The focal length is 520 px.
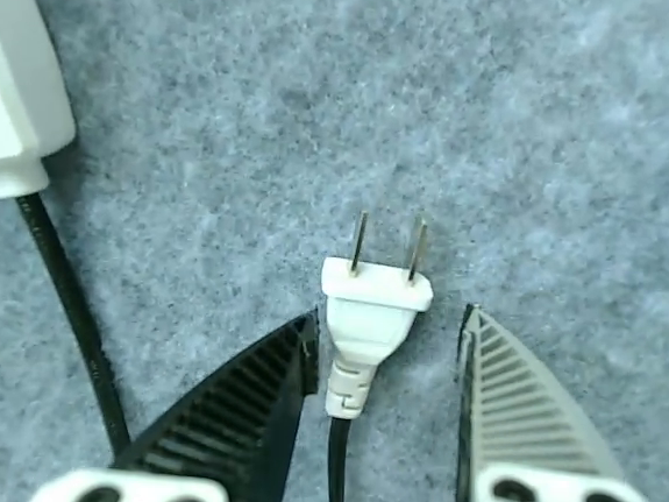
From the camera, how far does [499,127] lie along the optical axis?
0.357 feet

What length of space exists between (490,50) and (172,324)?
0.311 ft

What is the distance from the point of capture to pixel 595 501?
7.1 centimetres

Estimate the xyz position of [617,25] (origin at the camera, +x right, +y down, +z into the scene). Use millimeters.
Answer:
(55, -44, 101)

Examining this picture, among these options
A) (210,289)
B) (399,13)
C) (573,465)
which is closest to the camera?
(573,465)

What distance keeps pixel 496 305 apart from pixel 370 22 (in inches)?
2.68

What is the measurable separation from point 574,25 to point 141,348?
121 mm

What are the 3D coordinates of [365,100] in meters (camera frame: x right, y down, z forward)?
(0.006, -0.031, 0.109)

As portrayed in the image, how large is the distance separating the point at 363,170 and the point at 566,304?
0.057 m

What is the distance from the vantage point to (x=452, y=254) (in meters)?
0.119

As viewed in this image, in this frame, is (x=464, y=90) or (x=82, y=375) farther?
(x=82, y=375)

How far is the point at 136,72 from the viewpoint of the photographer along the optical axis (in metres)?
0.110

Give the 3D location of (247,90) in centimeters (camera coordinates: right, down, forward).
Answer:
(-1.8, -3.3, 11.0)

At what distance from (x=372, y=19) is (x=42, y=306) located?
10.2 centimetres

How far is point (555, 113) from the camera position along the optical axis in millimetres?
107

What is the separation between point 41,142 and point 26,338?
5.7cm

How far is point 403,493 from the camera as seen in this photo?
0.471 feet

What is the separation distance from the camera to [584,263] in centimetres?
11.7

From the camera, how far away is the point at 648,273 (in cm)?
11.7

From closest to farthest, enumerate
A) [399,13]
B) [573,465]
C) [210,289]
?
[573,465] → [399,13] → [210,289]

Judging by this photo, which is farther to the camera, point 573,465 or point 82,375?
point 82,375

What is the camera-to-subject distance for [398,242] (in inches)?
4.67

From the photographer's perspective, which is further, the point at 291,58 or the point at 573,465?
the point at 291,58
